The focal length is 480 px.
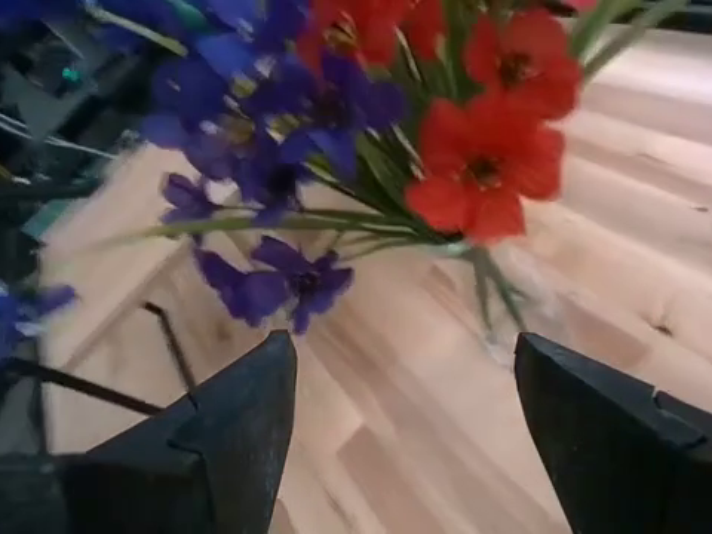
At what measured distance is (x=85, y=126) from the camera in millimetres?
1163

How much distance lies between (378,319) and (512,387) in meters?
0.127

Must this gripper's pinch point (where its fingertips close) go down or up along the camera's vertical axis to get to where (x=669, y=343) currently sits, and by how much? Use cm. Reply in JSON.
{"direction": "down", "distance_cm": 2.7}

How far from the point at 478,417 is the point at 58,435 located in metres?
0.500

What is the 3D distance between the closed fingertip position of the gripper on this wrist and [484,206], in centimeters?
3.7

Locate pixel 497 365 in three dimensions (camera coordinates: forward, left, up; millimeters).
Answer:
(328, -98, -68)

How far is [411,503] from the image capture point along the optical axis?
1.019ft

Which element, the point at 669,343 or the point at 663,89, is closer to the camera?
the point at 669,343

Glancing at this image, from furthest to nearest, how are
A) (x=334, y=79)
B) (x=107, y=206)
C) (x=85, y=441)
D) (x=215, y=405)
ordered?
(x=85, y=441) > (x=107, y=206) > (x=334, y=79) > (x=215, y=405)

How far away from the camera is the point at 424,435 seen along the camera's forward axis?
32.9cm

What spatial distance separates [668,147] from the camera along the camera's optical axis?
0.341 meters

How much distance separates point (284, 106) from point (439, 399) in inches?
10.59

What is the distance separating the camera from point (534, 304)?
33.6 cm

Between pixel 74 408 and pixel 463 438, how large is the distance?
1.577ft

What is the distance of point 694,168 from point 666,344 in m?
0.132

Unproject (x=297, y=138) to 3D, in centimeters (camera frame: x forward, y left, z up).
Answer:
(11.7, 1.4, 3.1)

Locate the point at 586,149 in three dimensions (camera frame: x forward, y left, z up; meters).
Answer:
(0.379, -0.185, 0.095)

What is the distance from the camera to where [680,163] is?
1.082ft

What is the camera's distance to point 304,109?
11.6 cm

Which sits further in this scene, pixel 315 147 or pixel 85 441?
pixel 85 441

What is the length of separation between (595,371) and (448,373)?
0.271 m

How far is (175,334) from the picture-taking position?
540 mm

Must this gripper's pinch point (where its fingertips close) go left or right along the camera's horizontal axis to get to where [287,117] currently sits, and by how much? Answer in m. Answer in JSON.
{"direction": "left", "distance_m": 0.030}

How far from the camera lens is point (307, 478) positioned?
0.361 m

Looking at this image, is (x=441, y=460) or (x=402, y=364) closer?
(x=441, y=460)

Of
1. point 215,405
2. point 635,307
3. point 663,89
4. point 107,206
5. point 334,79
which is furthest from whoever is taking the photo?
point 107,206

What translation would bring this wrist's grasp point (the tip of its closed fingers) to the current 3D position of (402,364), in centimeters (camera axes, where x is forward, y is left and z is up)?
(25.9, -2.3, -5.6)
